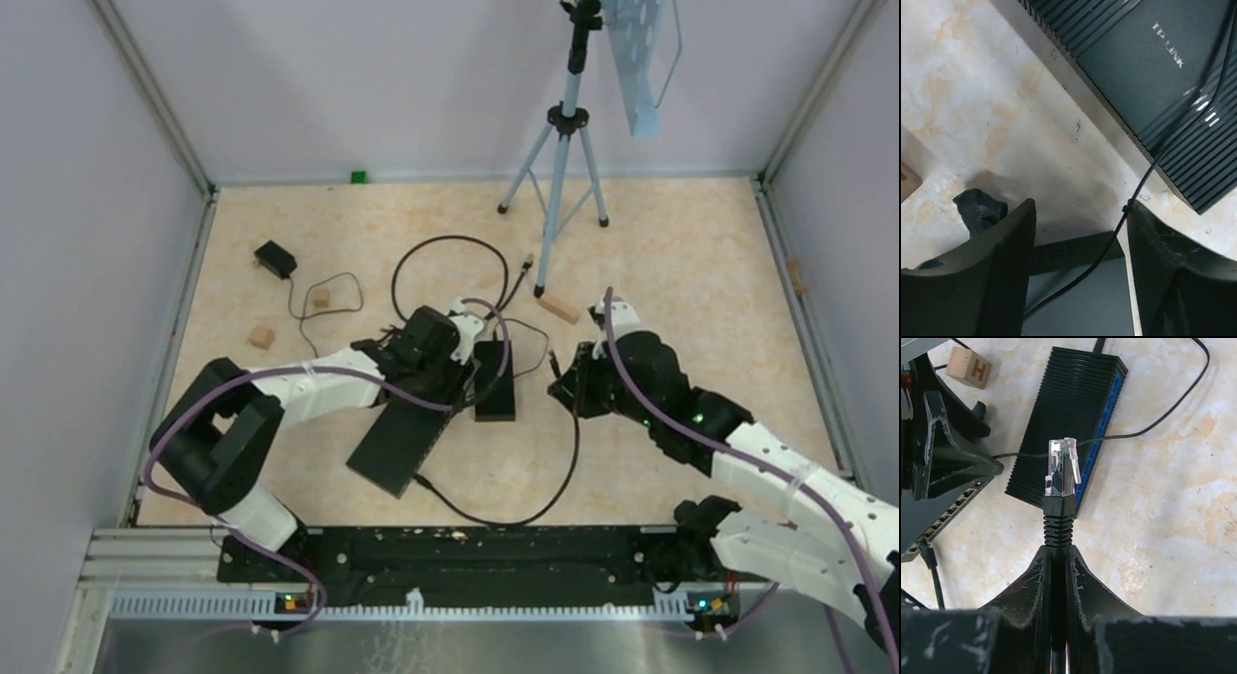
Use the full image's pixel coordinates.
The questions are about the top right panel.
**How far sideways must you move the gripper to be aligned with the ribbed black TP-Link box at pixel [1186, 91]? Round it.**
Right by 4 cm

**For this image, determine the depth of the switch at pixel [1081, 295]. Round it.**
15 cm

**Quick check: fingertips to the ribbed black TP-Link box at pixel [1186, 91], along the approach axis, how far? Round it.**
2 cm

